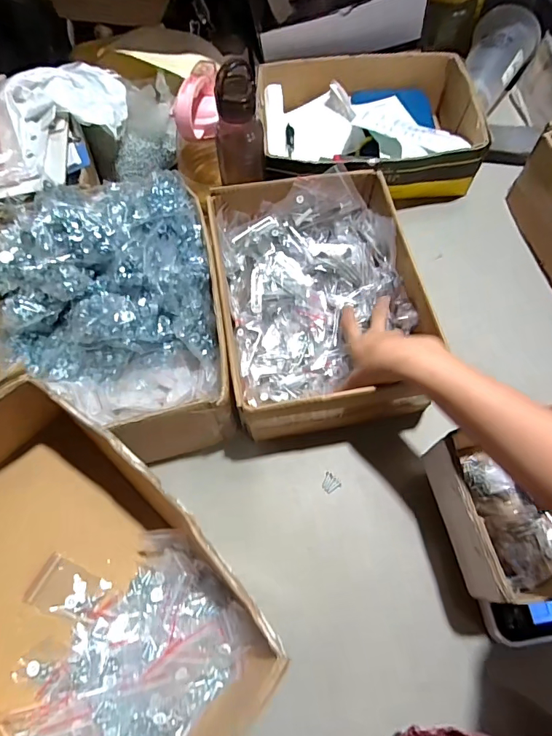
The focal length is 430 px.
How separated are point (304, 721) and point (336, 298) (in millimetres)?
501

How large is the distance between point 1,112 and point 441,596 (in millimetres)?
849

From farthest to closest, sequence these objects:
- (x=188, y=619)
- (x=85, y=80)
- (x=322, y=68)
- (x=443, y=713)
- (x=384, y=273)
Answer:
1. (x=322, y=68)
2. (x=85, y=80)
3. (x=384, y=273)
4. (x=443, y=713)
5. (x=188, y=619)

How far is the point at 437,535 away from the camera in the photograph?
51.5 cm

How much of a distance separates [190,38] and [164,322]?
1.683 ft

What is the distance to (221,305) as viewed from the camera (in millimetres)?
519

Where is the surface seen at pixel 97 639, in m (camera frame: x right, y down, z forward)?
(-0.145, 0.220, 0.351)

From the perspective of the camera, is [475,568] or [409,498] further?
[409,498]

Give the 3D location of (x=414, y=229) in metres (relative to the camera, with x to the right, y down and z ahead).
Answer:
(0.230, -0.230, 0.723)

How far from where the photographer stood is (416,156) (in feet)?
2.144

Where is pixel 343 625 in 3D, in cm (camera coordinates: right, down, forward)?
(7.8, 29.6, 50.0)

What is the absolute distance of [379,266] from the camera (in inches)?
24.02

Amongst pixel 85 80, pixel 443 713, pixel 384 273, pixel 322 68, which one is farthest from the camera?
pixel 322 68

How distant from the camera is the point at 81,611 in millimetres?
366

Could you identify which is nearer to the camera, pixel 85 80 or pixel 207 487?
pixel 207 487

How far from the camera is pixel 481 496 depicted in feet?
1.671

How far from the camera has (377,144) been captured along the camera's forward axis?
28.26 inches

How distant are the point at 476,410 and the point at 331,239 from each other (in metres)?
0.358

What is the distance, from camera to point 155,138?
0.708 m

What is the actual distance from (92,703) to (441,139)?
837mm

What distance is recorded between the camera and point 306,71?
0.739 m

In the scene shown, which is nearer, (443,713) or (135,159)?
(443,713)

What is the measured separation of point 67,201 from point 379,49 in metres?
0.607
